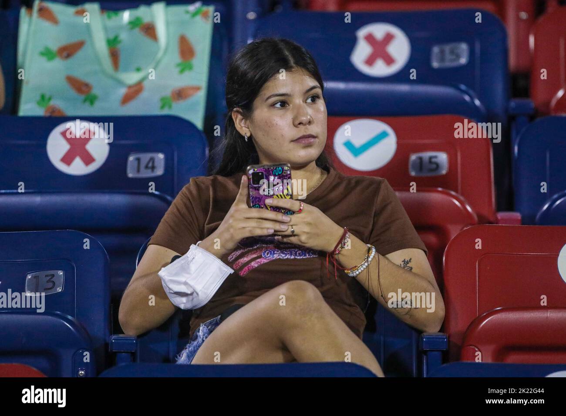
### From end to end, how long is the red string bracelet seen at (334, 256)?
0.3 feet

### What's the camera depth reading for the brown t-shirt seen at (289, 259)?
6.1 feet

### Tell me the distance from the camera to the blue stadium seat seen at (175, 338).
6.2 feet

